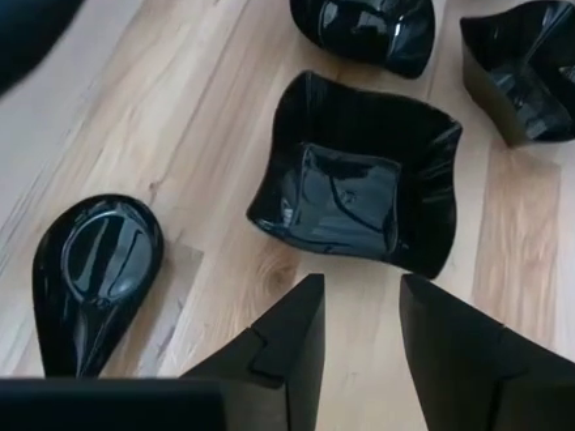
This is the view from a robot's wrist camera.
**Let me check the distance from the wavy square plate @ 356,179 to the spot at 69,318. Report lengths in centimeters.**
I'd say 14.4 centimetres.

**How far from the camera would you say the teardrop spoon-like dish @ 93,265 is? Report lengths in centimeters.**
I'd estimate 18.5 centimetres.

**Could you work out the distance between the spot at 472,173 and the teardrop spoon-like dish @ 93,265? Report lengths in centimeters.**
~19.8 centimetres

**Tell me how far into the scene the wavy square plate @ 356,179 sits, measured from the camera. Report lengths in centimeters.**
Depth: 22.2 centimetres.

